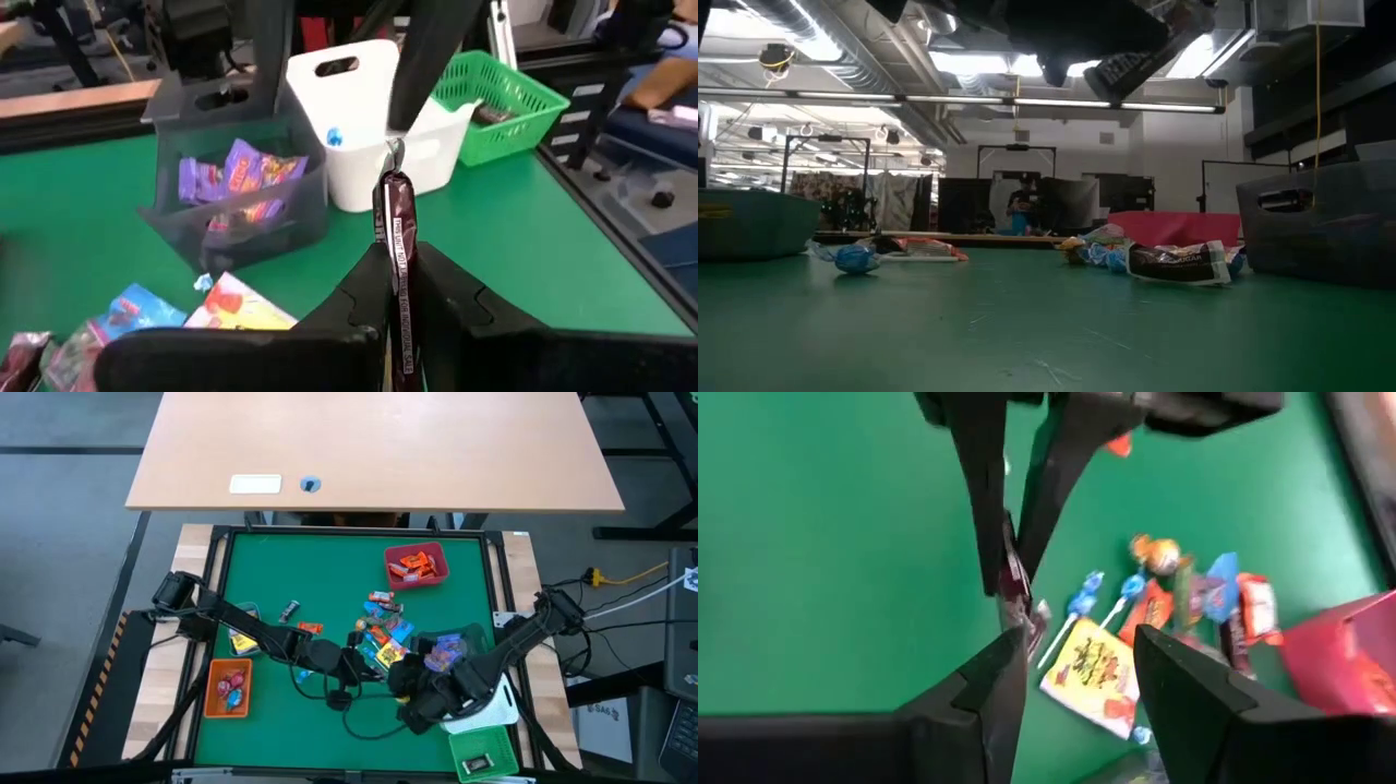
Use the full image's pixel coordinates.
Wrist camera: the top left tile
(1) Give the depth of the dark brown candy bar at [395, 244] relative to the camera.
A: 6 cm
B: 10 cm
Solution: B
(2) Determine whether the white bin at [370, 120] is located at a distance greater than 96 cm from the camera.
A: No
B: Yes
Solution: A
(3) Would you say point [262, 268] lies more than 10 cm from where the camera is?
A: No
B: Yes
Solution: B
(4) Looking at this photo, would you say point [107, 48] is nearer to the camera than point [546, 225]?
A: Yes
B: No
Solution: B
(5) please estimate depth for point [102, 235]
A: 33 cm
B: 50 cm
Solution: A
(6) What's the camera's distance to point [165, 319]?
A: 103 cm
B: 208 cm
C: 51 cm
D: 25 cm
Solution: D
(7) Tell me how far it is between point [102, 235] and the white bin at [370, 120].
A: 48 cm
B: 20 cm
C: 31 cm
D: 13 cm
Solution: C
(8) What is the depth value of point [136, 85]?
A: 54 cm
B: 114 cm
Solution: A
